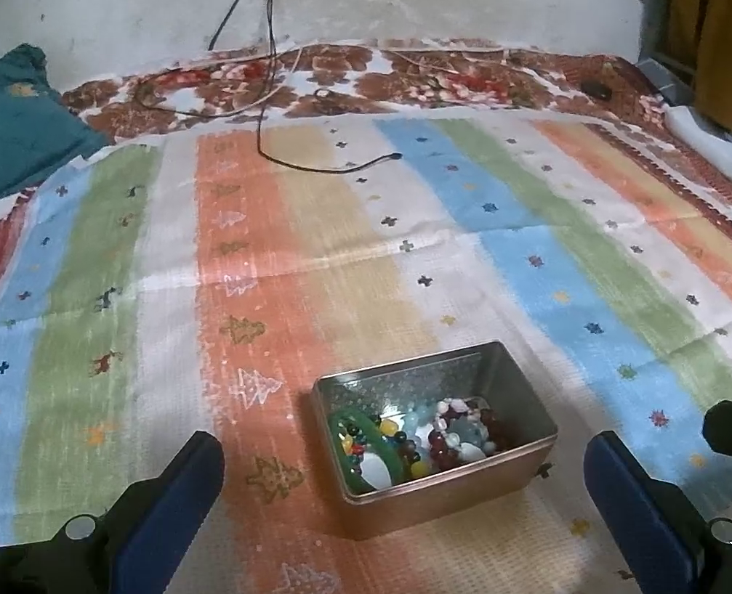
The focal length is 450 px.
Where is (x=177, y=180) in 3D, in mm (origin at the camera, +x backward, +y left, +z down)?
(-596, 276, -170)

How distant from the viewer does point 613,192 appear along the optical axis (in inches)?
25.98

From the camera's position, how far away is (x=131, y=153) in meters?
0.660

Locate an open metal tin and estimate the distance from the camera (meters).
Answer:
(509, 376), 0.308 meters

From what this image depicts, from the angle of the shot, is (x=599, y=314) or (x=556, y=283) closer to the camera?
(x=599, y=314)

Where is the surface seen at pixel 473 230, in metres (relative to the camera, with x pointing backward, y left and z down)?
(-0.528, -0.130, -0.081)

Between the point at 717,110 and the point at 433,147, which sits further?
the point at 717,110

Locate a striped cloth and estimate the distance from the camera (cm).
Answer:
[265,300], 42.6 cm

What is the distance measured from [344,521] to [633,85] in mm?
1330

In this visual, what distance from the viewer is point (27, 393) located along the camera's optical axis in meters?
0.321

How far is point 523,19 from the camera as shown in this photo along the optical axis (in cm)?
104.2

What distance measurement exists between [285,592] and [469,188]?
1.794 ft

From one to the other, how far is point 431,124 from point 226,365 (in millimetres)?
626

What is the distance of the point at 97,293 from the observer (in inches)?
16.56

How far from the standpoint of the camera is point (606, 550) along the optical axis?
0.772 feet

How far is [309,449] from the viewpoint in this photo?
0.310 meters

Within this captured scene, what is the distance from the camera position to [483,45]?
1076 millimetres

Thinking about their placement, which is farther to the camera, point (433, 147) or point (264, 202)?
point (433, 147)

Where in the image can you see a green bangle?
[356, 441]

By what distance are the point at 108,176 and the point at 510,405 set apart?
0.658 meters
